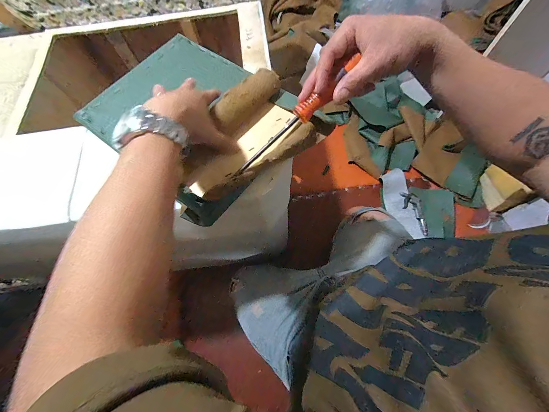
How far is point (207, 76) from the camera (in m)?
0.366
